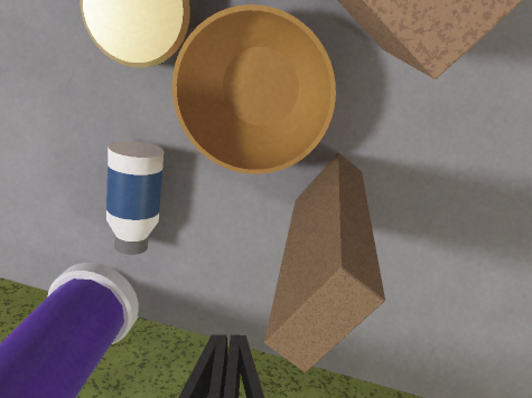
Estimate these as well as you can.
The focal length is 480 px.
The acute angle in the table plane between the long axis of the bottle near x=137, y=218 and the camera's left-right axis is 81 deg.
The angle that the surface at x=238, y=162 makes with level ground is 79 deg.
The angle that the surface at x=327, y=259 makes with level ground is 90 deg.
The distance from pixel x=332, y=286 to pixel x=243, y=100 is 22.5 cm.
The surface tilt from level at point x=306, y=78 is 39 deg.
